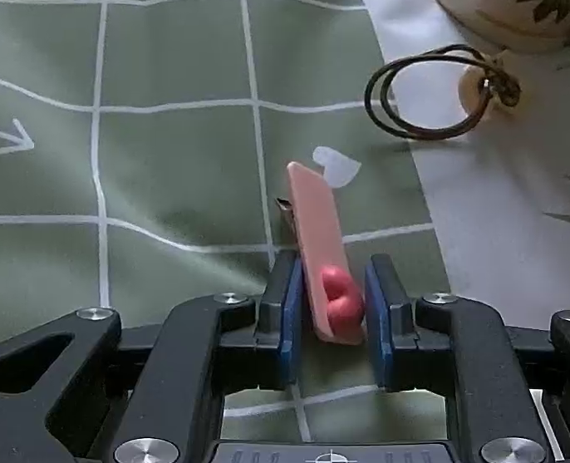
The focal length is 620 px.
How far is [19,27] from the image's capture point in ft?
0.614

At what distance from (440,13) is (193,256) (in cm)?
14.5

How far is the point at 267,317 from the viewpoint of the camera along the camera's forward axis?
10.9 centimetres

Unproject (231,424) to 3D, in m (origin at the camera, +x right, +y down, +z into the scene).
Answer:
(-0.013, 0.046, 0.142)

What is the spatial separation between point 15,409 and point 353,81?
0.163 metres

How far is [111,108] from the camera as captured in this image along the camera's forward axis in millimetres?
181

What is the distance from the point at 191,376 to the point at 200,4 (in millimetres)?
161

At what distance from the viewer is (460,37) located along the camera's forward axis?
229mm

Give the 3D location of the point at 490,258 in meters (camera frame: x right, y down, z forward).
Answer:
(0.061, 0.009, 0.180)

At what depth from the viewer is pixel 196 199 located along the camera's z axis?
0.172 m

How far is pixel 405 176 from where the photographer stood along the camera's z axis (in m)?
0.190

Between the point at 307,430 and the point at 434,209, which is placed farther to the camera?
the point at 434,209

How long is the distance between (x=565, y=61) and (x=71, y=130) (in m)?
0.193

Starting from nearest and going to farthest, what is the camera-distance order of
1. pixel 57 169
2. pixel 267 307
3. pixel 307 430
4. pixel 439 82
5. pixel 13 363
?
1. pixel 13 363
2. pixel 267 307
3. pixel 307 430
4. pixel 57 169
5. pixel 439 82

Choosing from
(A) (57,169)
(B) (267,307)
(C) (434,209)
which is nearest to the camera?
(B) (267,307)

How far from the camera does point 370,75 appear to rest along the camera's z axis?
0.680ft

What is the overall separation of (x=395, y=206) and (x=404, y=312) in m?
0.077

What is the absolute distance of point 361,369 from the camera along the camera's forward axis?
0.508ft

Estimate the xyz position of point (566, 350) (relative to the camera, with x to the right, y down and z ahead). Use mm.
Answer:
(41, 19, 84)

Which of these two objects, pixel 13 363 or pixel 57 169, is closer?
pixel 13 363

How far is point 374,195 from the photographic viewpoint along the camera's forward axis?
0.185m

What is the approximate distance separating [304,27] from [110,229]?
0.104 meters

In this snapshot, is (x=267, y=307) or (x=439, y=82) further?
(x=439, y=82)
